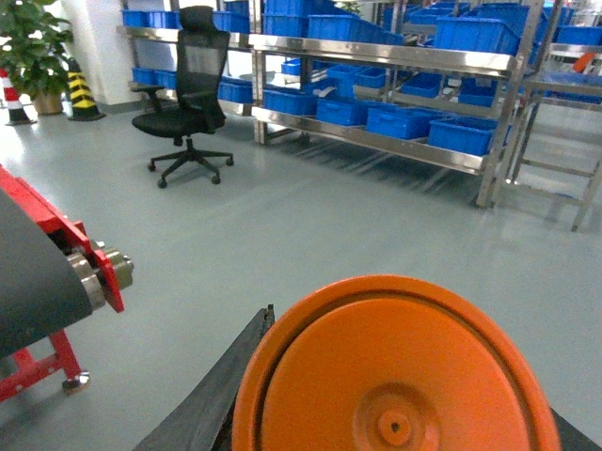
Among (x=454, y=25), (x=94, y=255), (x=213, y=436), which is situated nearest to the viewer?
(x=213, y=436)

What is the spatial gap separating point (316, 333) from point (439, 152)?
2477 mm

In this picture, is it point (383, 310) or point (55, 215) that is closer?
point (383, 310)

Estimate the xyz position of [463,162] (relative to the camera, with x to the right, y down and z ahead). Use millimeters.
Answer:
(939, -439, 2282)

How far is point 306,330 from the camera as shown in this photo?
67 mm

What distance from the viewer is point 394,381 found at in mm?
66

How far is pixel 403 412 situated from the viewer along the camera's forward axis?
66 mm

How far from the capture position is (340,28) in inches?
95.02

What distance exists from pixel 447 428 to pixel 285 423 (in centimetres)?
3.2

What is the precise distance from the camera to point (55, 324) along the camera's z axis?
0.48m

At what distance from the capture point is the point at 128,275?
0.56 m

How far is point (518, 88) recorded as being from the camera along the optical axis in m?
2.10

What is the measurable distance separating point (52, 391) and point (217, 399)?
1.46 m

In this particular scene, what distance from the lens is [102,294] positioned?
527 mm

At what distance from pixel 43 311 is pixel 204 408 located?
0.51m

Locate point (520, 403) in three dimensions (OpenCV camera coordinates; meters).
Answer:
(0.036, 0.029, 0.064)

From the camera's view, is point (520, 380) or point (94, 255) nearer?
point (520, 380)

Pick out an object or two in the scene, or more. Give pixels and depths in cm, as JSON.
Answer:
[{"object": "orange cap", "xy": [394, 376], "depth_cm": 6.6}]
